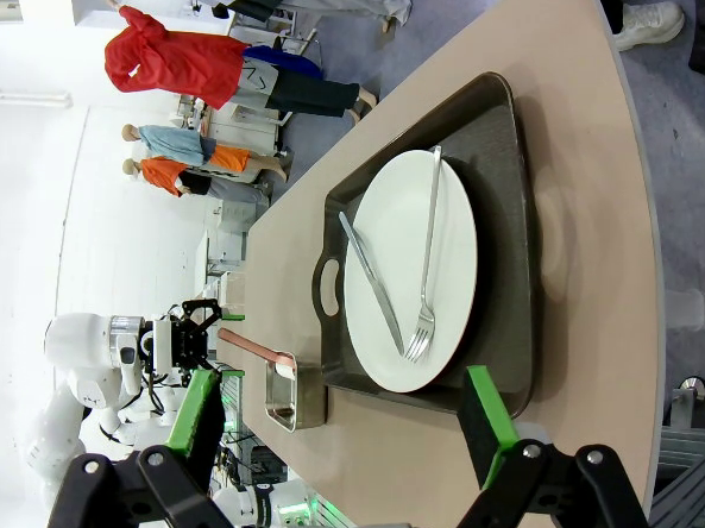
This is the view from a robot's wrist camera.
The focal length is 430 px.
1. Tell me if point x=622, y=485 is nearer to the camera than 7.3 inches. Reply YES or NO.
YES.
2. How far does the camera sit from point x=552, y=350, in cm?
About 29.9 centimetres.
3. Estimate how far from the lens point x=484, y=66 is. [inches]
About 15.5 inches.
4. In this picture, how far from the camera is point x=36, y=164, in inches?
About 138.0 inches.
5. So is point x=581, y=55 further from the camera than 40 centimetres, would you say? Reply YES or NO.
NO.
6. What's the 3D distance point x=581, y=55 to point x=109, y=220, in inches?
About 185.9 inches.
